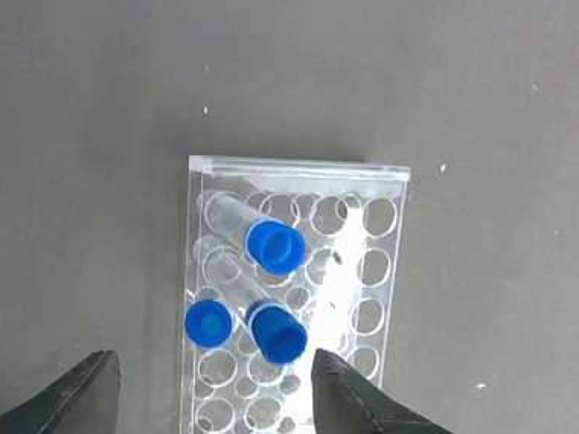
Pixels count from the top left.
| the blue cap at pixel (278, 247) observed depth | 157 millimetres |
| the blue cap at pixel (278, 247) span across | 16 millimetres |
